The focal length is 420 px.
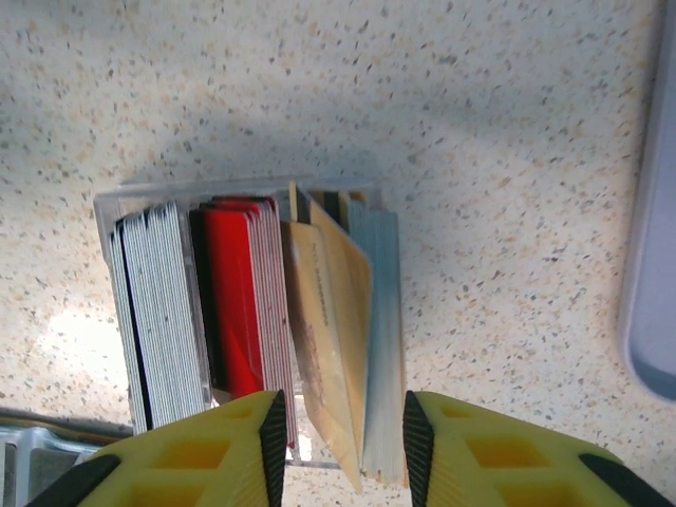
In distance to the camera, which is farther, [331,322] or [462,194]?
[462,194]

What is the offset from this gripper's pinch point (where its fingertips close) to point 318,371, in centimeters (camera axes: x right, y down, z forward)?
(-0.8, 0.2, 4.0)

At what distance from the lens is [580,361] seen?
0.204 m

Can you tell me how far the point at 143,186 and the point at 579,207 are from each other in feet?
0.658

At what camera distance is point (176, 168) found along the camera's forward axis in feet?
0.614

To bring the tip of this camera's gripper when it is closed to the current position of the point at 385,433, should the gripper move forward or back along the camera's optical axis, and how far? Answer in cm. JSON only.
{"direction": "forward", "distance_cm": 3.0}

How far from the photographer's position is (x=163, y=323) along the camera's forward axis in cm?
14.1

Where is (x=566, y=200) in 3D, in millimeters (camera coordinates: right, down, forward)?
(104, -26, 188)

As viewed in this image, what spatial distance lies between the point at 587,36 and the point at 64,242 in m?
0.252

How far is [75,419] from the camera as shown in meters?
0.212

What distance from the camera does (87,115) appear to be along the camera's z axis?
18.3 centimetres

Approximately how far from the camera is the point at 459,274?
19.5 centimetres

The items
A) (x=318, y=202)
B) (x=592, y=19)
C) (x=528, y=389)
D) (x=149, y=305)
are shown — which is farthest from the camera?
(x=528, y=389)

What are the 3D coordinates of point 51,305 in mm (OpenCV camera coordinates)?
(-141, 23, 200)

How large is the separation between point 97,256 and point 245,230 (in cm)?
10.8

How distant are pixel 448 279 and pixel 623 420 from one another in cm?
12.0

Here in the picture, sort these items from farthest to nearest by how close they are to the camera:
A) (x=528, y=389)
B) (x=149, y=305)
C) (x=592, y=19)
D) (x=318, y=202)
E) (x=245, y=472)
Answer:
(x=528, y=389)
(x=592, y=19)
(x=149, y=305)
(x=318, y=202)
(x=245, y=472)

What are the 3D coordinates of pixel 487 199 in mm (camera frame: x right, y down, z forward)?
(68, -27, 188)

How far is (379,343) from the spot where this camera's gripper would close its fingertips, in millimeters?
28

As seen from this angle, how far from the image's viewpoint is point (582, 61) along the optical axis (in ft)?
0.579

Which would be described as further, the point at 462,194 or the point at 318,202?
the point at 462,194

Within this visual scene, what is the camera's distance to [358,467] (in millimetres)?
124

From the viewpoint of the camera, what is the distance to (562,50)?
17.6 cm

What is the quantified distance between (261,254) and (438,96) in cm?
10.9

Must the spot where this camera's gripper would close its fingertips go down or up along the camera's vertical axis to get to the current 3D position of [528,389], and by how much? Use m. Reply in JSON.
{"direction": "down", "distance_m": 0.032}

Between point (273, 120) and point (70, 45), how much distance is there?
0.093 metres

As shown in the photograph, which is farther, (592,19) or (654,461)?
(654,461)
